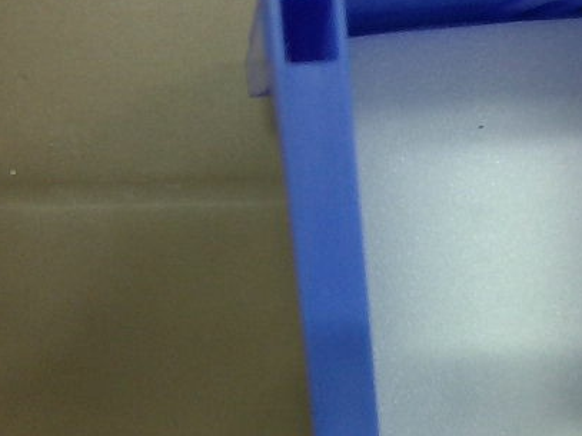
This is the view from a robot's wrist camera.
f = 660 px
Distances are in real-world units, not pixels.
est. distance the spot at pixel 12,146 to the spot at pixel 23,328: 2.7 in
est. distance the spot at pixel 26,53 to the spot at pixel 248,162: 3.4 in
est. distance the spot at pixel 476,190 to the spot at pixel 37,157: 6.3 in
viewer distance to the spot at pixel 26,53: 9.8 in
